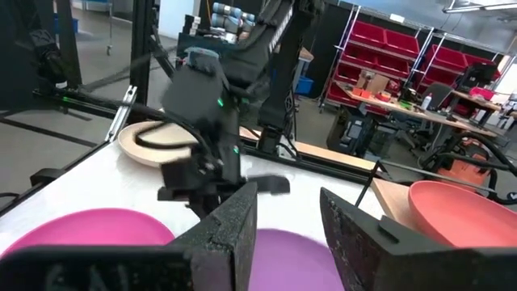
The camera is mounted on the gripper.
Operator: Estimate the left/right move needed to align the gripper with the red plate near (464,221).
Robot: Right by 26.3 cm
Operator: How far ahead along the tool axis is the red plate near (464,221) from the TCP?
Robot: 19.5 cm
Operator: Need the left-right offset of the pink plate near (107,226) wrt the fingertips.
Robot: Left by 22.3 cm
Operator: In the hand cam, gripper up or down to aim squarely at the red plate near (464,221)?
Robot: Down
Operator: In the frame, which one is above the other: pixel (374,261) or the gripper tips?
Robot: The gripper tips
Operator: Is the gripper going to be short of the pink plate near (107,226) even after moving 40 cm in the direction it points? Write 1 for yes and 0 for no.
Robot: 0
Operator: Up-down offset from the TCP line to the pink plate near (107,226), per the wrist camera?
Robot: Down by 17.5 cm
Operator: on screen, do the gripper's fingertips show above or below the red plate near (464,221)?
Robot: Above
